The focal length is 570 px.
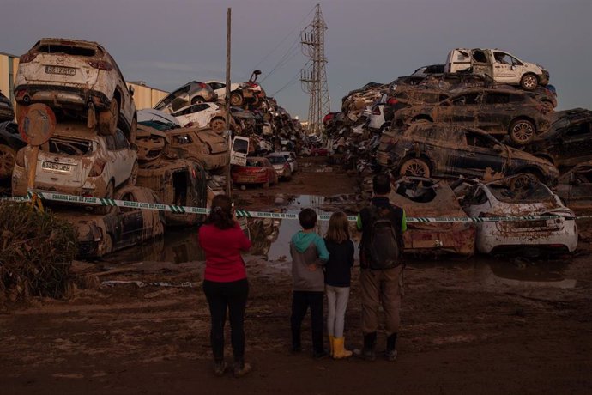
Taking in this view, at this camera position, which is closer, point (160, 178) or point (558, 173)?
point (160, 178)

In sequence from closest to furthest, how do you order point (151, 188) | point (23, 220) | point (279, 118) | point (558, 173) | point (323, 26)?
1. point (23, 220)
2. point (151, 188)
3. point (558, 173)
4. point (279, 118)
5. point (323, 26)

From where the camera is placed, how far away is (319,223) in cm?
1534

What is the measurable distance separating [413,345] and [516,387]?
1235 mm

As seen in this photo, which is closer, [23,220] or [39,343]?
[39,343]

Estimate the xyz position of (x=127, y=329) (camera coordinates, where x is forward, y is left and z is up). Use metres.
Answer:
(6.10, 1.80, -1.41)

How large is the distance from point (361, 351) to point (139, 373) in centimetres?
203

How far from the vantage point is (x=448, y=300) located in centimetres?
756

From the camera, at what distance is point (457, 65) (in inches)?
1102

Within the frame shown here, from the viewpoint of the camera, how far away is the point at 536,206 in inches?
423

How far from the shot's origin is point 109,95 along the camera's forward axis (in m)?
11.7

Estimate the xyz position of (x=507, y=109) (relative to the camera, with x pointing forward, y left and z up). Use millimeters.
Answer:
(20781, -7690, 3198)

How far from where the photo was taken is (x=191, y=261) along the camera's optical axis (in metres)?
10.6

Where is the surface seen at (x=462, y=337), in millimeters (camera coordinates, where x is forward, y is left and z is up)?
(5918, -1719, -1452)

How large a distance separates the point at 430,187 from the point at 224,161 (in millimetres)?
9825

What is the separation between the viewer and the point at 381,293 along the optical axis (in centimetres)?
537

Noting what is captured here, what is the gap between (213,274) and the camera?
187 inches

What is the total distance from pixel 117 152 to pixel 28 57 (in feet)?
8.25

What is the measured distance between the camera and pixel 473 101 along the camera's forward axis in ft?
69.4

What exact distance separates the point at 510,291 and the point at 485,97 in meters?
14.3

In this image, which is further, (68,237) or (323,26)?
(323,26)

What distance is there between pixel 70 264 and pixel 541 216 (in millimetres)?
8003

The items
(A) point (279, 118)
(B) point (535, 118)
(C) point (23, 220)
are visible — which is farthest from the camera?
(A) point (279, 118)
